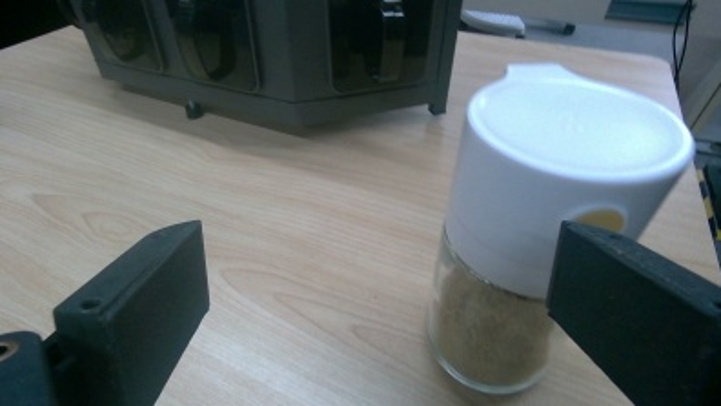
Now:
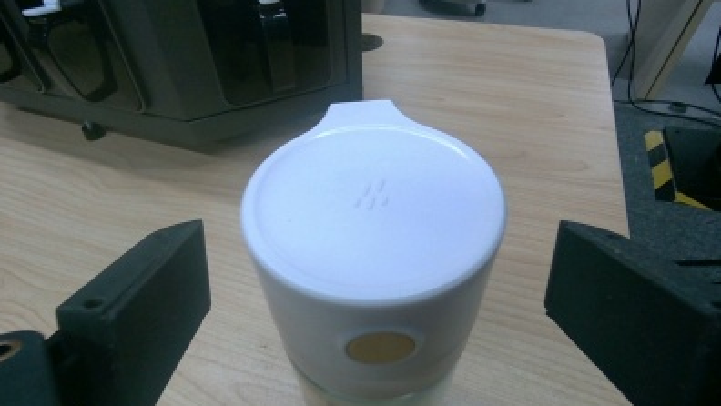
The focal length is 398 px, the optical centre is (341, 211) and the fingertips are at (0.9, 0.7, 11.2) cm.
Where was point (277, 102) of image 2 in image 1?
[375, 94]
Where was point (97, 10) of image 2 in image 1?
out of view
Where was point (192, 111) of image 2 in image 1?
[300, 94]
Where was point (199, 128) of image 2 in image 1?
[302, 110]
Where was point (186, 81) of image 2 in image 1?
[302, 65]
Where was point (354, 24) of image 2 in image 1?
[451, 28]
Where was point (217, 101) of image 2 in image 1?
[325, 86]
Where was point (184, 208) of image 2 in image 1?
[285, 180]
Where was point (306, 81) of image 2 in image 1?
[406, 75]
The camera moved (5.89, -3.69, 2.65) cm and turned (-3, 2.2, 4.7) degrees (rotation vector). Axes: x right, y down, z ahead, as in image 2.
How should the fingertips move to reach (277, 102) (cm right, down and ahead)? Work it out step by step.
In image 1: (375, 94)
Lens distortion: small
Without the rotation = (375, 94) rotated by (3, -2.2, -4.7) degrees = (349, 69)
Shift in x = 349 - 277 = 72 px
Pixels from centre = 349 - 341 = 8 px
Depth = (focal length * move right - pixels from centre * move ahead) / shift = (398 * 5.89 - 8 * 2.65) / 72 = (2344.22 - 21.2) / 72 = 2323.02 / 72 = 32.3 cm
Right of the camera = (x - centre x) * depth / focal length = (277 - 341) * 32.3 / 398 = -5.2 cm
Down from the camera = (y - centre y) * depth / focal length = (102 - 211) * 32.3 / 398 = -8.8 cm
From the fingertips = (right, down, depth) - fingertips = (-5.2, -8.8, 32.3) - (0.9, 0.7, 11.2) = (-6.1, -9.5, 21.1) cm
If I closed now, would that point be between the fingertips? no
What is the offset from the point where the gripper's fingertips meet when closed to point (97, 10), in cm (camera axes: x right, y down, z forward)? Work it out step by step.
In image 1: out of view, so can't triangulate
Depth ~ 26.4 cm
Right of the camera ~ -16.4 cm
Down from the camera ~ -13.6 cm
From the fingertips = (right, down, depth) - fingertips = (-16.4, -13.6, 26.4) - (0.9, 0.7, 11.2) = (-17.3, -14.3, 15.2) cm
If I closed now, would that point be between the fingertips? no
